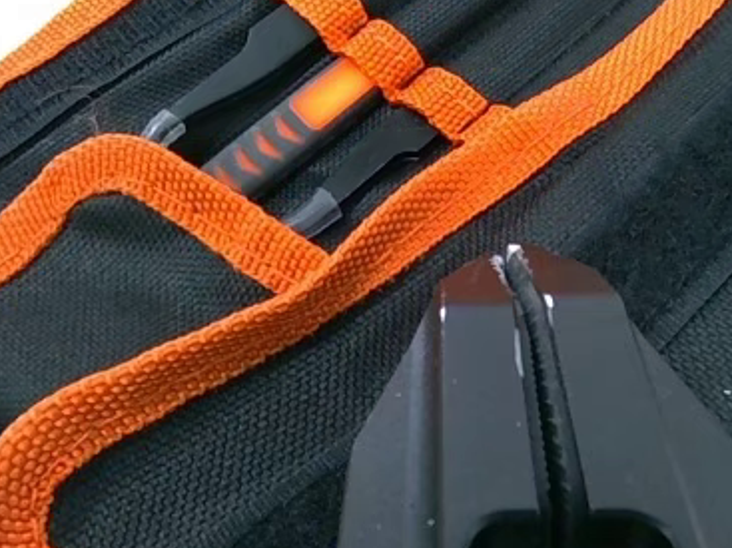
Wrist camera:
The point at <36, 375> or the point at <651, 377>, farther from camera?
The point at <36, 375> sits farther back.
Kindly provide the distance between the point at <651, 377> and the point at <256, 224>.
Around 7.2 centimeters.
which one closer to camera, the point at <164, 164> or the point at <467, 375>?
The closer one is the point at <467, 375>.
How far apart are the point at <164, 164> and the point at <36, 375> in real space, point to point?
Around 3.7 centimeters, point to point.
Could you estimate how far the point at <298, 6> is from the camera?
Depth: 13.7 centimeters.
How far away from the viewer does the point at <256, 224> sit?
Roughly 12.5 centimeters from the viewpoint.
